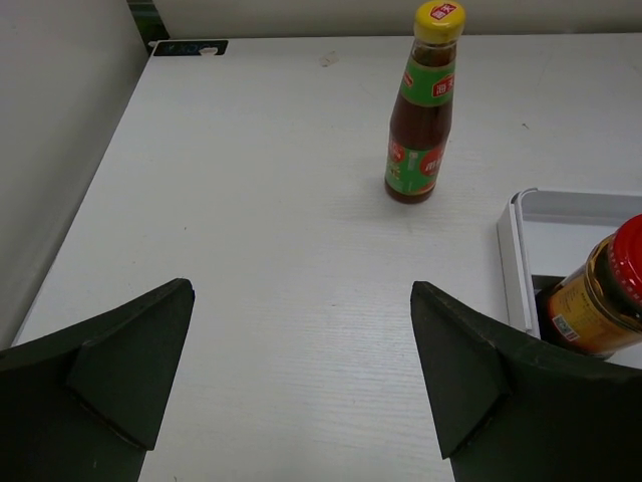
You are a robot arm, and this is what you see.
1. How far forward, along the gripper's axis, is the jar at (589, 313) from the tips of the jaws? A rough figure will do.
Around 4 centimeters forward.
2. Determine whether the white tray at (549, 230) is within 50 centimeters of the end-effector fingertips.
yes
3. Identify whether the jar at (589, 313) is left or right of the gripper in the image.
I'd say right.
